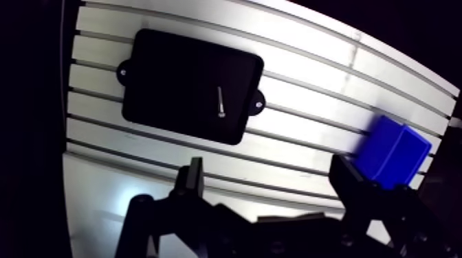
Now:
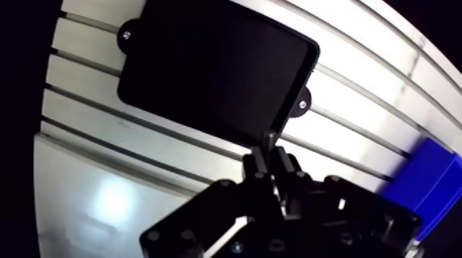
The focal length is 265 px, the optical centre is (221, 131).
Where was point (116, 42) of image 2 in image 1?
[116, 78]
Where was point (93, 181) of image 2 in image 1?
[112, 183]
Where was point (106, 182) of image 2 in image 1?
[122, 183]
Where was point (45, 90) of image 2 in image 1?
[68, 118]
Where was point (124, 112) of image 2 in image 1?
[129, 128]
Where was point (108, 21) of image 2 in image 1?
[108, 63]
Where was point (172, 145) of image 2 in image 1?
[168, 147]
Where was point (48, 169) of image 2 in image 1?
[75, 179]
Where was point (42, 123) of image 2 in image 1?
[68, 143]
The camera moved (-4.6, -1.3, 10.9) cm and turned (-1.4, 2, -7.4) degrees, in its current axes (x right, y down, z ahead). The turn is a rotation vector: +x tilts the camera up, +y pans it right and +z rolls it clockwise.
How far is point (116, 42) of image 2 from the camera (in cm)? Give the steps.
Same point in image 1: (116, 78)
Lens distortion: too large to triangulate
Depth by eye ≈ 28.2 cm
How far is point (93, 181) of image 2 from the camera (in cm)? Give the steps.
Same point in image 1: (112, 183)
Lens distortion: too large to triangulate
Depth by eye ≈ 34.3 cm
